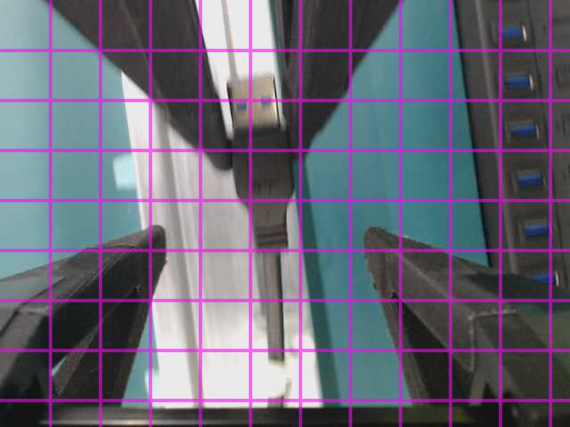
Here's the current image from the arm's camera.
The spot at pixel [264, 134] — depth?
About 134 mm from the camera.
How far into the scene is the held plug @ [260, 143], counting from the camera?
Maybe 135 mm.
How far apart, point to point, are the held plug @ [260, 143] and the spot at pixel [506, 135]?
146 mm or so.
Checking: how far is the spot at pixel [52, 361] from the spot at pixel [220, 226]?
I get 143 mm.
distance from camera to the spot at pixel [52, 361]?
86 mm or so.
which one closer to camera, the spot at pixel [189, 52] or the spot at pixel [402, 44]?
The spot at pixel [189, 52] is in front.
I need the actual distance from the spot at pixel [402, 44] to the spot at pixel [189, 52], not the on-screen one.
About 177 mm, straight-line.
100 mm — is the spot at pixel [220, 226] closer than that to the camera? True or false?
false
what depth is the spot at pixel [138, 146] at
That's 222 mm.
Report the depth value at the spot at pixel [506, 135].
Roughly 242 mm from the viewpoint.
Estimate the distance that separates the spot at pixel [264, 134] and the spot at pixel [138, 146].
Roughly 102 mm in a straight line.
